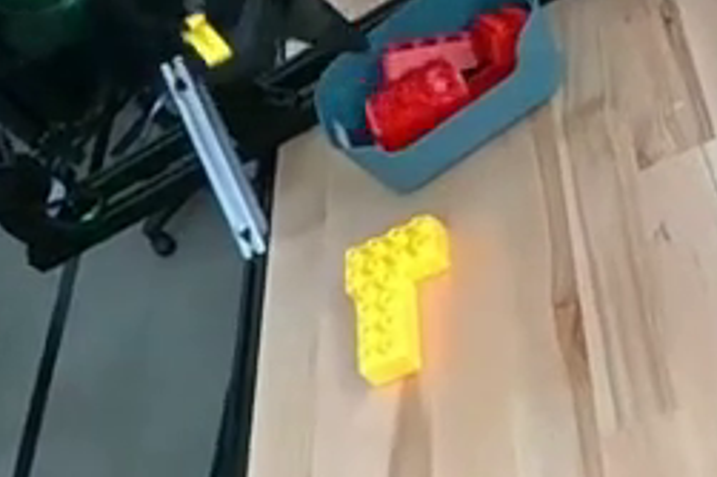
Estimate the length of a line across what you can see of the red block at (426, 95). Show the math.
Actual size ≈ 6.5 cm
Edges: (373, 131), (461, 73)
Size in the image = √((461 − 373)² + (131 − 73)²) = 105 px
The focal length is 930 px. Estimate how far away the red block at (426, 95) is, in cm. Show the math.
Distance = focal length × actual size / size in the image = 930 × 6.5 / 105 = 57.6 cm
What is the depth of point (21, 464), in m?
2.333
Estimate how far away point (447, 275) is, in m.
0.562
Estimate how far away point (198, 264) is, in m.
2.301
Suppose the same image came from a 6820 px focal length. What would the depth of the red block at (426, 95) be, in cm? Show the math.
Distance = focal length × actual size / size in the image = 6820 × 6.5 / 105 = 422.2 cm
